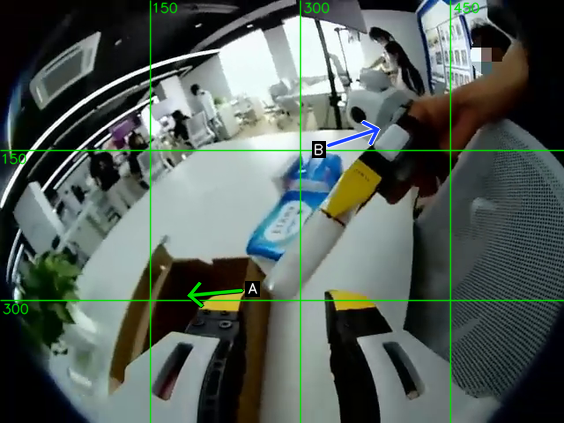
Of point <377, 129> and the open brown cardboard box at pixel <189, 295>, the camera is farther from the open brown cardboard box at pixel <189, 295>.
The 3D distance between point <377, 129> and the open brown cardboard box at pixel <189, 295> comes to 38.1 centimeters.
